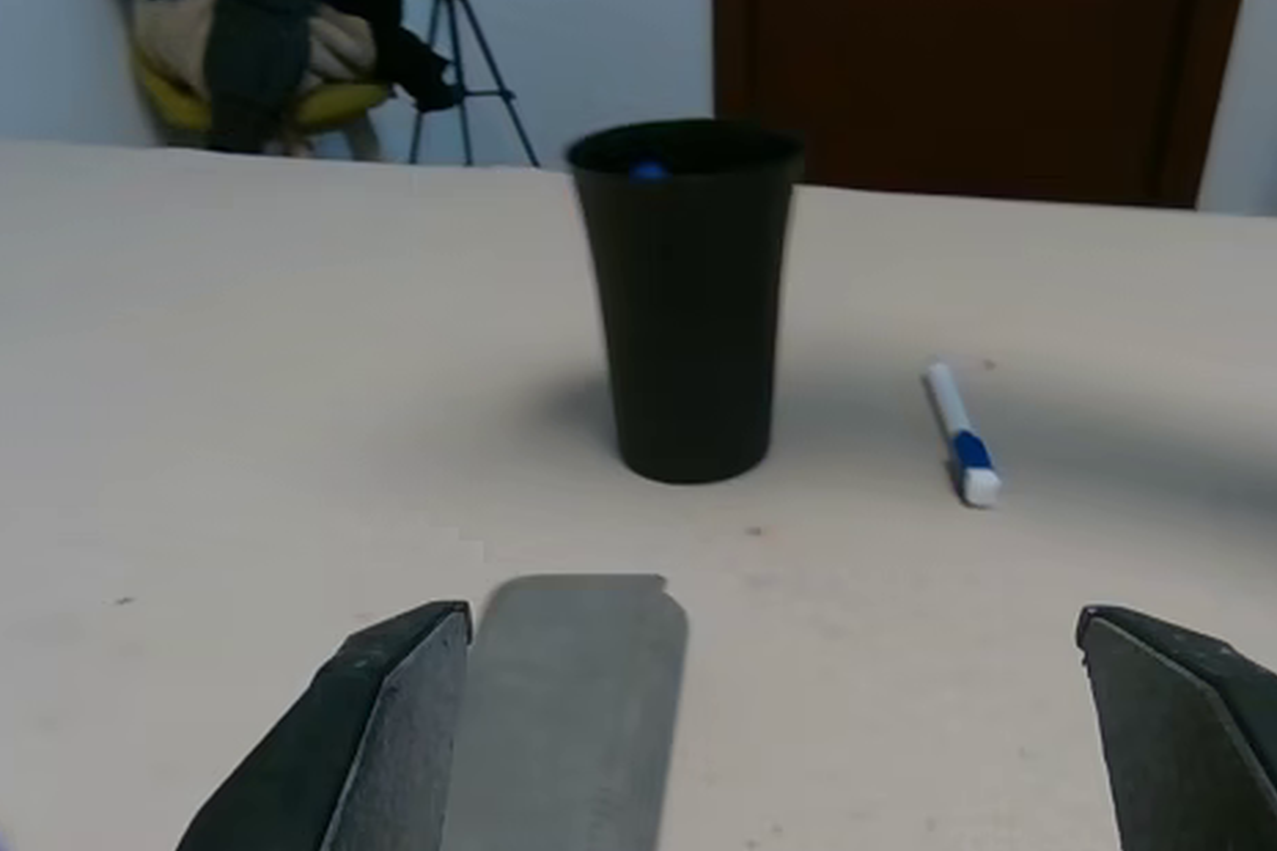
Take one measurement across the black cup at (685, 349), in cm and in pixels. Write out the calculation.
Physical size ≈ 13.2 cm
Edge pixels: (685, 122), (685, 481)
Size in the image = 481 - 122 = 359 px
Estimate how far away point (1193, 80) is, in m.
1.810
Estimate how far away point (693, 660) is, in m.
0.316
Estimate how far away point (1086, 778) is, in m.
0.268
